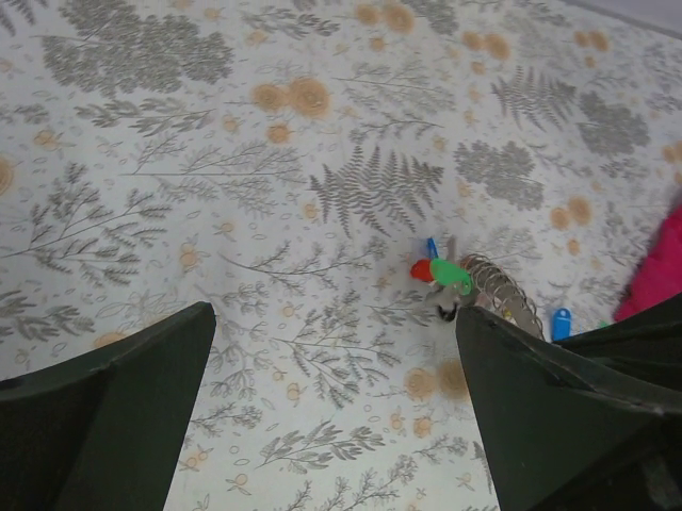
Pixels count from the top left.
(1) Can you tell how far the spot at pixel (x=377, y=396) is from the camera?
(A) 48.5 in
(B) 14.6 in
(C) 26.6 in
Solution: (B)
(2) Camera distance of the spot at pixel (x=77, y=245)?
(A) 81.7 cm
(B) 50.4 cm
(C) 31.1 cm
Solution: (C)
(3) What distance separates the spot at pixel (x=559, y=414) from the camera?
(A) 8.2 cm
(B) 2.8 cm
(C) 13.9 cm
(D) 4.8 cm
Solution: (A)
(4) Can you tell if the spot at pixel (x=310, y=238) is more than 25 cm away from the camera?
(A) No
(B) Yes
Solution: (B)
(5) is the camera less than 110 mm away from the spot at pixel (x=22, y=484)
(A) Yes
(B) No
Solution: (A)
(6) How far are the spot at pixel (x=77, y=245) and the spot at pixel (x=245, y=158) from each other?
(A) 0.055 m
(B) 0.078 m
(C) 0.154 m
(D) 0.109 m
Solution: (C)
